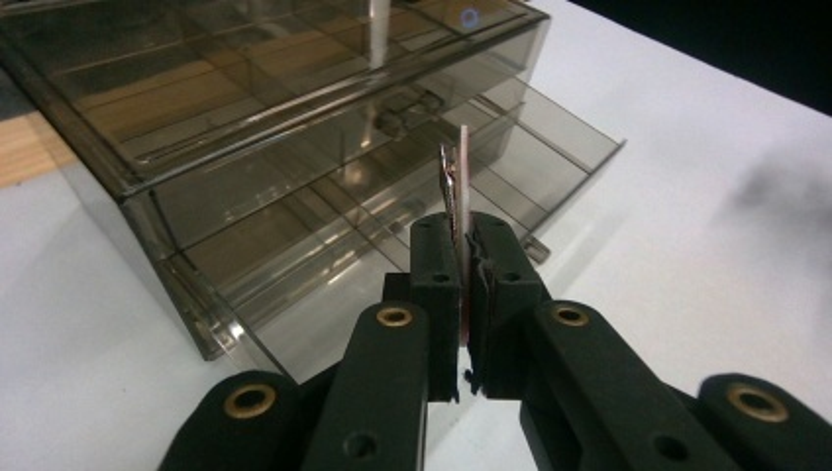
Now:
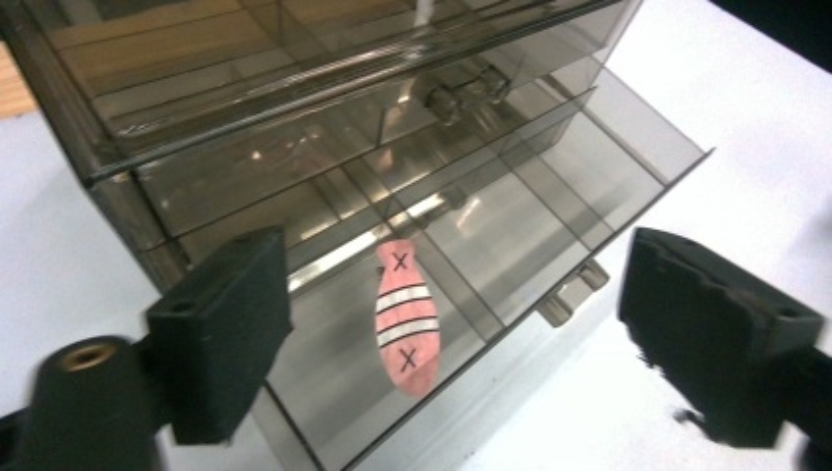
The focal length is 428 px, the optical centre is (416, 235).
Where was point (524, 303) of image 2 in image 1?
hidden
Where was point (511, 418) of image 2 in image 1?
hidden
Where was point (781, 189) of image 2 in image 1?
[701, 172]
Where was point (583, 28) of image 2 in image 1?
[502, 55]
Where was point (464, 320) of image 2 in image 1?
hidden
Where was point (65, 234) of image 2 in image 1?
[71, 278]
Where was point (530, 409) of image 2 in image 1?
hidden
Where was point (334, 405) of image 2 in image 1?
hidden
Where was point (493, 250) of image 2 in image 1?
hidden
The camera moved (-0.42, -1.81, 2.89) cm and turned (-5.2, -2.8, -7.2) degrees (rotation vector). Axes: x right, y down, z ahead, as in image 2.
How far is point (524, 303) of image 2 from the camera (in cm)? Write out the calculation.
In image 1: hidden, so can't triangulate
Depth ≈ 21.0 cm
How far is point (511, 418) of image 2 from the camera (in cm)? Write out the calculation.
In image 1: hidden, so can't triangulate
Depth ≈ 17.8 cm
